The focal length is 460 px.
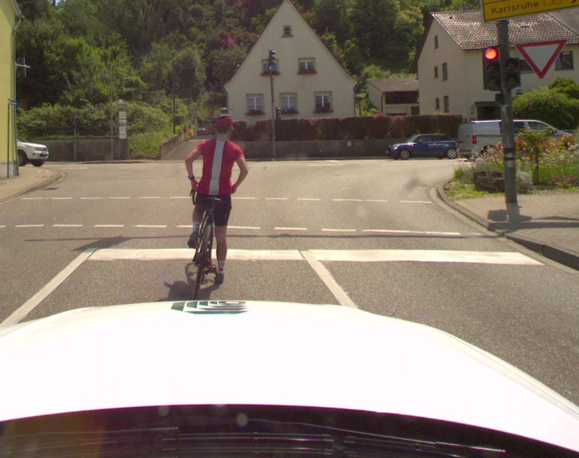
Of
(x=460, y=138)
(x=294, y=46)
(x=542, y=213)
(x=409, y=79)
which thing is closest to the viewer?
(x=542, y=213)

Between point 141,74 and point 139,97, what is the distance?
8533 mm

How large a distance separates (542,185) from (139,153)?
2382 cm

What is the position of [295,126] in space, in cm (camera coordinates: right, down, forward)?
(32, -644, 2922)

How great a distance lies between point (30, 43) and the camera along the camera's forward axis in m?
36.0

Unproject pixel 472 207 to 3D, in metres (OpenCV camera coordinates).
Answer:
(3.29, -0.48, 9.40)

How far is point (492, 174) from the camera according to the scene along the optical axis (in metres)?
11.8

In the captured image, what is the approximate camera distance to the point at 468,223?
8.19 m

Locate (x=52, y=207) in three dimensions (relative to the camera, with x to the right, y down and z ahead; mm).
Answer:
(-5025, -368, 9087)

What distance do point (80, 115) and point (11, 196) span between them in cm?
2265

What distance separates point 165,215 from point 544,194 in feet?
26.0

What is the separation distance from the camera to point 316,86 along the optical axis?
34.2m

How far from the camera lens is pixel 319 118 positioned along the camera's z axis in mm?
29227

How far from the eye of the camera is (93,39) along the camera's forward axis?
58.3m

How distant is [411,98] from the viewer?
50162 millimetres

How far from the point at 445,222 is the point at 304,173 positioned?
27.3 feet

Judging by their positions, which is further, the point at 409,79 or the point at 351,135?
the point at 409,79

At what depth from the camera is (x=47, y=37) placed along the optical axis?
36116mm

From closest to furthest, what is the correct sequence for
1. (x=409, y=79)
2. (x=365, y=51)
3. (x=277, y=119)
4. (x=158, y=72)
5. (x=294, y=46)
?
(x=277, y=119), (x=294, y=46), (x=158, y=72), (x=409, y=79), (x=365, y=51)

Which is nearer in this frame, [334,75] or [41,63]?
[334,75]

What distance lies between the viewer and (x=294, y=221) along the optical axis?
25.6 feet

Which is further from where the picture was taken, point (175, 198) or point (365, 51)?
point (365, 51)

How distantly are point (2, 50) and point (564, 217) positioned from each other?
16549 mm
